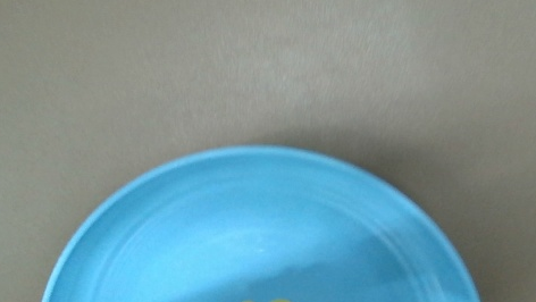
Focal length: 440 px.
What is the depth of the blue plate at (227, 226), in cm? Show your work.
Real span ≈ 17.7 cm
Edge pixels: (53, 271), (472, 284)
Span in the image = √((472 - 53)² + (284 - 271)²) = 419 px
Distance from the camera = focal length × real span / span in the image = 440 × 17.7 / 419 = 18.6 cm
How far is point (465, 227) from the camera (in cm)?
20.5
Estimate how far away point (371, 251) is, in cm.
19.9
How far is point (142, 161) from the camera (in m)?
0.205
